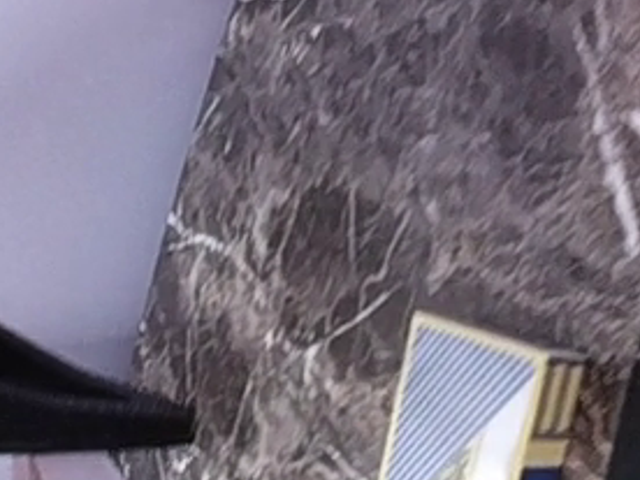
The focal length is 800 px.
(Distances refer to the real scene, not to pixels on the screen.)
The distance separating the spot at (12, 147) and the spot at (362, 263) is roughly 31 cm.
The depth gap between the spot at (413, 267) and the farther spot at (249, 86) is 16 cm.
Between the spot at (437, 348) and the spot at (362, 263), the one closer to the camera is the spot at (437, 348).
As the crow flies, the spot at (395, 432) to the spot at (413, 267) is 7 cm.
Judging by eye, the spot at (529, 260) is 26 cm from the camera.
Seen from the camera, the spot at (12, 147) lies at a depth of 53 cm.
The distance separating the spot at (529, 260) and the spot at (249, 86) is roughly 26 cm.
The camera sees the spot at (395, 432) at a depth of 27 cm.
